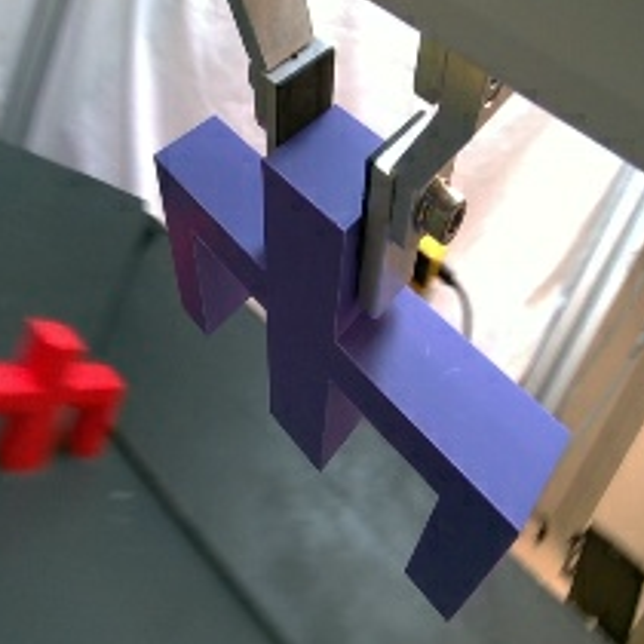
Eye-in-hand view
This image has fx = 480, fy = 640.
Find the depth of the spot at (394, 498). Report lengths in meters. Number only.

0.513

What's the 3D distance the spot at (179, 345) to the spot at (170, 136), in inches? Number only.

10.7

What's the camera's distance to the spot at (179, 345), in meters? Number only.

0.584

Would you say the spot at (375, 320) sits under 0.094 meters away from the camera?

No.

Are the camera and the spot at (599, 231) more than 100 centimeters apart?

No.

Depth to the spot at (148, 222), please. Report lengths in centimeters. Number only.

68.6

